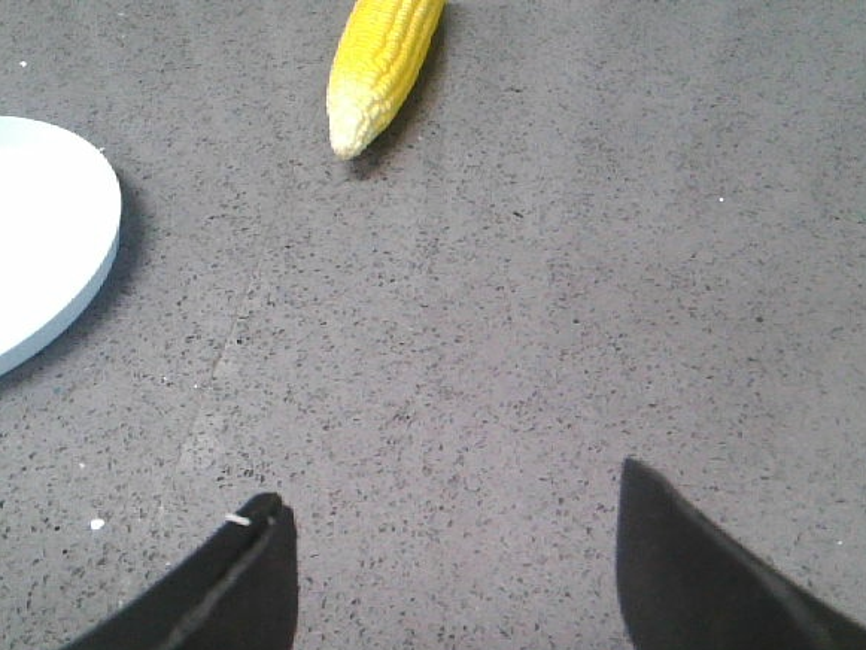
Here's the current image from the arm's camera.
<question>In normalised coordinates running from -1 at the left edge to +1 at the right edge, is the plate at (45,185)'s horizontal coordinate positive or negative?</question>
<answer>negative</answer>
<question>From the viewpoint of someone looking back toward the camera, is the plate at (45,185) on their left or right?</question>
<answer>right</answer>
